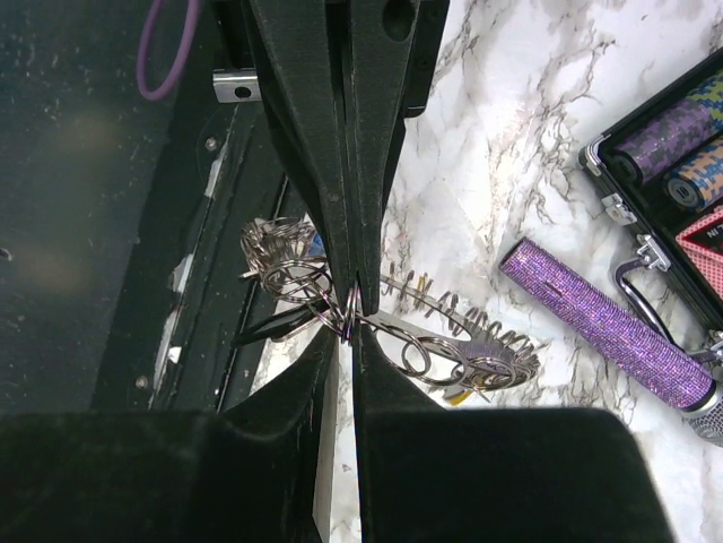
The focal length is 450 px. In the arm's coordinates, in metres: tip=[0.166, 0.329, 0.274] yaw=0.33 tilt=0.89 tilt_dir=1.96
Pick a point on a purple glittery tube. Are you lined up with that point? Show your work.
Purple glittery tube: pixel (618, 334)
Going straight down, the gripper lands at: (381, 300)
Offset right in the picture ≈ 0.190 m
Offset up in the picture ≈ -0.027 m
Picture right, in the arm's axes = (cos(yaw), sin(yaw)) = (cos(0.33), sin(0.33)) = (0.946, 0.324)
Picture up, in the arm's axes = (-sin(yaw), cos(yaw)) = (-0.324, 0.946)
Move = offset right * picture right + offset up * picture up = 0.190 * (0.946, 0.324) + (-0.027) * (-0.324, 0.946) = (0.188, 0.036) m
Target = tip + move = (0.166, 0.329) + (0.188, 0.036) = (0.354, 0.365) m
Distance to move = sqrt(0.188^2 + 0.036^2) = 0.191 m
Lined up (within 0.02 m)? 0.191 >= 0.02, so no
